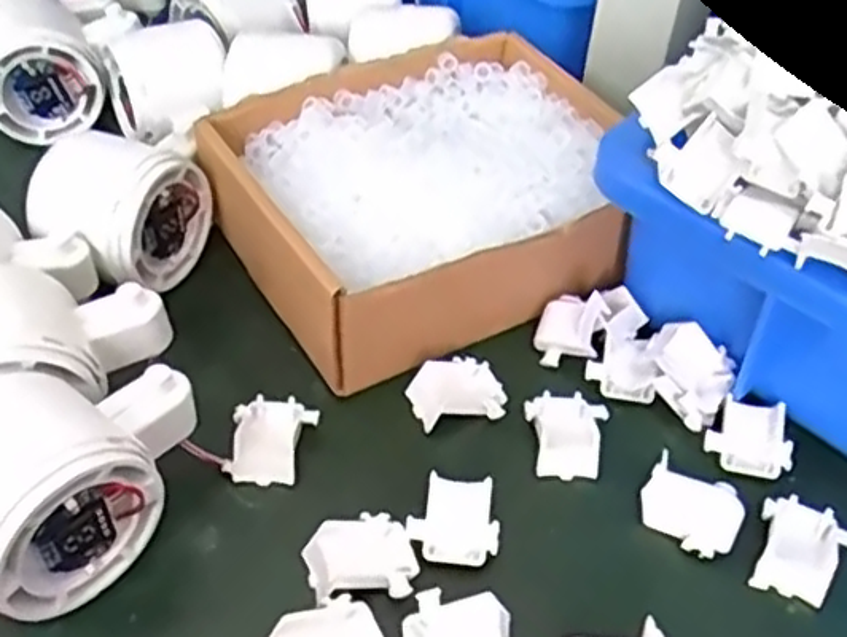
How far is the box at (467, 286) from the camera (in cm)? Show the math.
Edge pixels: (246, 271), (620, 115)
Actual size: about 17.5 cm
Size in the image = sqrt((620 - 246)^2 + (271 - 115)^2) = 405 px
Focal length: about 900 px
Distance from the camera = focal length * actual size / size in the image = 900 * 17.5 / 405 = 38.9 cm
